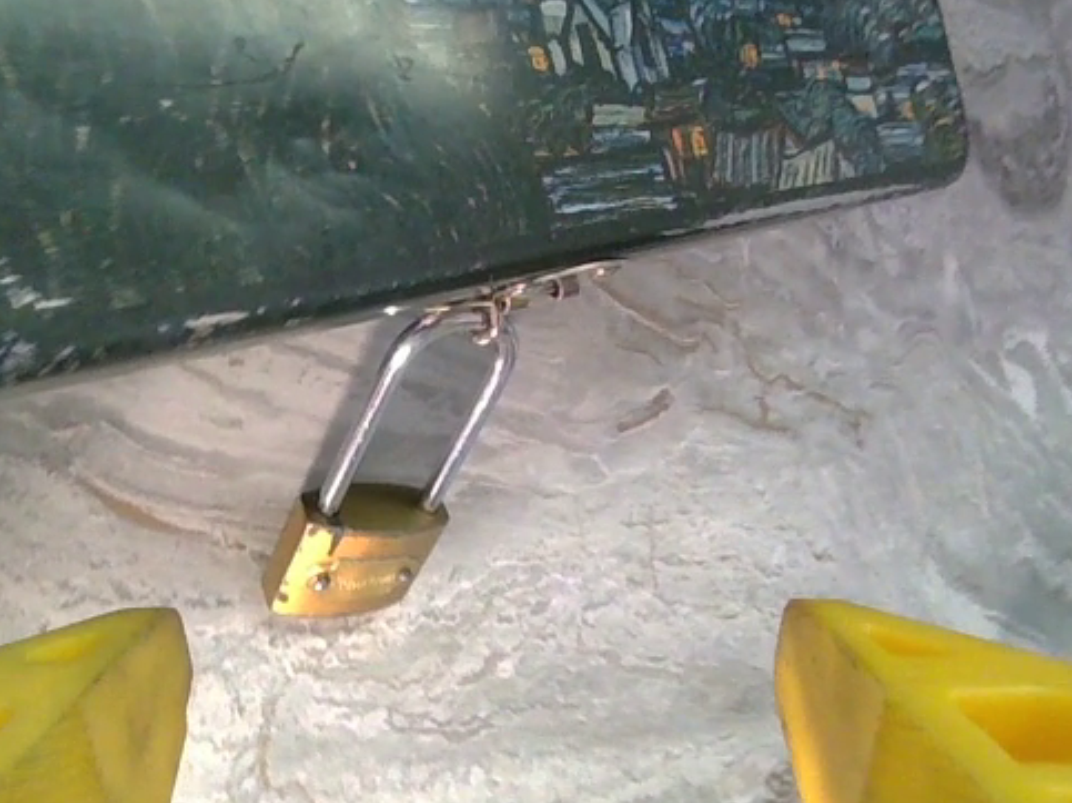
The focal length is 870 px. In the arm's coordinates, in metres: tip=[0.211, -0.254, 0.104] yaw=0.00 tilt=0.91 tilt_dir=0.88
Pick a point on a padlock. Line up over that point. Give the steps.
Padlock: pixel (356, 553)
Spot straight below the gripper: (164, 582)
Gap right in the image: about 0.026 m
Gap up in the image: about 0.006 m
Image right, in the arm's axes = (cos(yaw), sin(yaw)) = (cos(0.00), sin(0.00)) = (1.000, 0.000)
Image up, in the arm's axes = (-sin(yaw), cos(yaw)) = (0.000, 1.000)
Move = gap right * image right + gap up * image up = 0.026 * (1.000, 0.000) + 0.006 * (0.000, 1.000) = (0.026, 0.006) m
Target = tip + move = (0.211, -0.254) + (0.026, 0.006) = (0.237, -0.248) m
Length of the move = sqrt(0.026^2 + 0.006^2) = 0.027 m
Already lined up (within 0.02 m)? 0.027 >= 0.02, so no
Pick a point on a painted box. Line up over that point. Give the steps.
Painted box: pixel (413, 38)
Spot straight below the gripper: (164, 582)
Gap right in the image: about -0.007 m, ignoring height (the point only appears right of the landing spot because of the viewpoint)
Gap up in the image: about 0.070 m
Image right, in the arm's axes = (cos(yaw), sin(yaw)) = (cos(0.00), sin(0.00)) = (1.000, 0.000)
Image up, in the arm's axes = (-sin(yaw), cos(yaw)) = (0.000, 1.000)
Move = gap right * image right + gap up * image up = -0.007 * (1.000, 0.000) + 0.070 * (0.000, 1.000) = (-0.007, 0.070) m
Target = tip + move = (0.211, -0.254) + (-0.007, 0.070) = (0.204, -0.184) m
Length of the move = sqrt((-0.007)^2 + 0.070^2) = 0.070 m
Already lined up (within 0.02 m)? 0.070 >= 0.02, so no
